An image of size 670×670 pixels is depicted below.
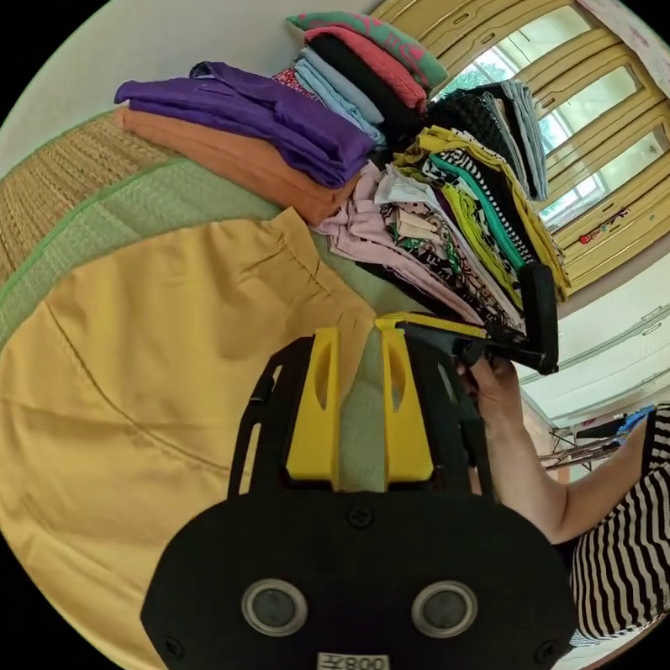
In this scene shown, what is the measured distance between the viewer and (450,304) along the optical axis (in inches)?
16.66

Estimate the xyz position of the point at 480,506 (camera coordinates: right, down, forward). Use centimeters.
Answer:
(3.5, 4.4, 4.2)

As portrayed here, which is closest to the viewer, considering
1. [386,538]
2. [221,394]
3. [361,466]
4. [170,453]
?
[386,538]

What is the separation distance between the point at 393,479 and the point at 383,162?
0.702 metres

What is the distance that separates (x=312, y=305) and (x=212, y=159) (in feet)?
0.903

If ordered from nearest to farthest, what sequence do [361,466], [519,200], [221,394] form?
[221,394] < [361,466] < [519,200]

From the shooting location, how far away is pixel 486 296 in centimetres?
40.4

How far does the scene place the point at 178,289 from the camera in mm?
205

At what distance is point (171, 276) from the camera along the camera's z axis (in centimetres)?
20.5

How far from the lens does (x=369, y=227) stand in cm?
37.9

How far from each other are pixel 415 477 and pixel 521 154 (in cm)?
98.7

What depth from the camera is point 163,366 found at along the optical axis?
0.568 feet

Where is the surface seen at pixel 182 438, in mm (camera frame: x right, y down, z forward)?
(-124, 81, 157)

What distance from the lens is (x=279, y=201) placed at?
308 millimetres

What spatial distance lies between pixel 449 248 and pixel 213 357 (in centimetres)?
38.4

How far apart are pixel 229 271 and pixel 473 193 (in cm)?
38.7

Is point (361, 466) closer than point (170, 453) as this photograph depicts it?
No

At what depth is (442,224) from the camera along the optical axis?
345mm

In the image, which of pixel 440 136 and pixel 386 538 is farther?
pixel 440 136

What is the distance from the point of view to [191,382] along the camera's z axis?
18.1 centimetres

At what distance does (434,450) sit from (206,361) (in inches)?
7.74

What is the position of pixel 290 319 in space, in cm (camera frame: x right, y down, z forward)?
(-4.8, -1.6, 25.0)

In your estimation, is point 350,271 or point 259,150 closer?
point 259,150
